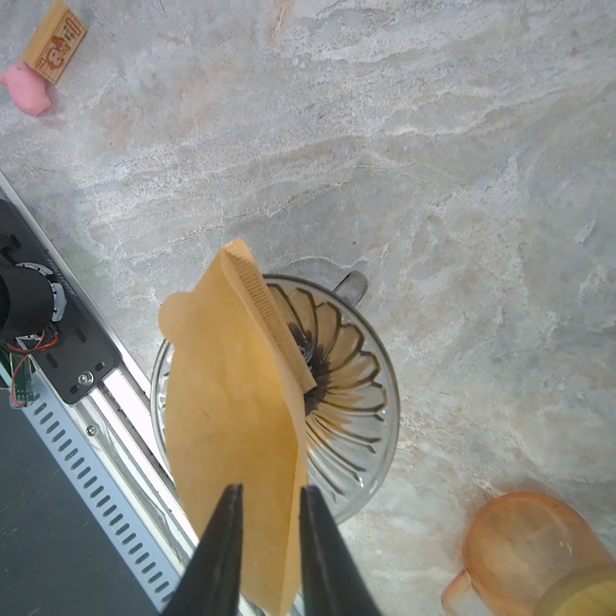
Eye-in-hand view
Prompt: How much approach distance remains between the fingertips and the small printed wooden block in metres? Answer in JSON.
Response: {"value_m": 0.327}

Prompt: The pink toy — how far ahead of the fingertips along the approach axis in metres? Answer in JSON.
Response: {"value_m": 0.317}

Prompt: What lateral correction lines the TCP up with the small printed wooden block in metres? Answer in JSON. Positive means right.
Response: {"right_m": -0.202}

